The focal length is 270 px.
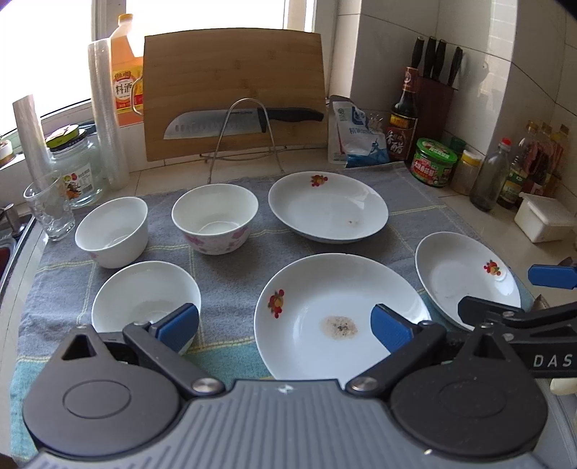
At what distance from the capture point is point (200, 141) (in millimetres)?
447

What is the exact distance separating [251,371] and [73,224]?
0.40 meters

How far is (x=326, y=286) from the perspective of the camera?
301 millimetres

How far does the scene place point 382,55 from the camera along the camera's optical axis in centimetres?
51.3

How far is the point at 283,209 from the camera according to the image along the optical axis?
40.4 centimetres

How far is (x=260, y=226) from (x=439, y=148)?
459 mm

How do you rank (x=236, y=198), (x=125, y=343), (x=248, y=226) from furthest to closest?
(x=236, y=198) > (x=248, y=226) > (x=125, y=343)

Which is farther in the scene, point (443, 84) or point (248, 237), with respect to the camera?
point (443, 84)

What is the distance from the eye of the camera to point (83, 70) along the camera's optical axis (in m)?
0.43

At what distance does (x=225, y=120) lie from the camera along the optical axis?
17.20 inches

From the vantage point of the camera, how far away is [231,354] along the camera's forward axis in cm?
24.3

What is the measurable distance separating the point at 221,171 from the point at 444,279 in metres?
0.44

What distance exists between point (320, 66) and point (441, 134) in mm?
368

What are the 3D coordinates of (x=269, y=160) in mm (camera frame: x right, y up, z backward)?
(-33, 169, -558)

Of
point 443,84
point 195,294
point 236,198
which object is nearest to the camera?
point 195,294

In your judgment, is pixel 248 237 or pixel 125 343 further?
pixel 248 237

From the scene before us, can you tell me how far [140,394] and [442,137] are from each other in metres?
0.77

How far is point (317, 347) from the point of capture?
9.81 inches

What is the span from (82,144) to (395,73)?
72.3cm

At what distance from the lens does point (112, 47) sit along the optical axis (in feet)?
1.12

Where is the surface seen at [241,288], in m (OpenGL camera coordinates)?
(-0.051, -0.056, -0.307)

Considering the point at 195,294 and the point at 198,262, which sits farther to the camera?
the point at 198,262

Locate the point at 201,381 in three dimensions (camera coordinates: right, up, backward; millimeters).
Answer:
(-22, -38, -63)
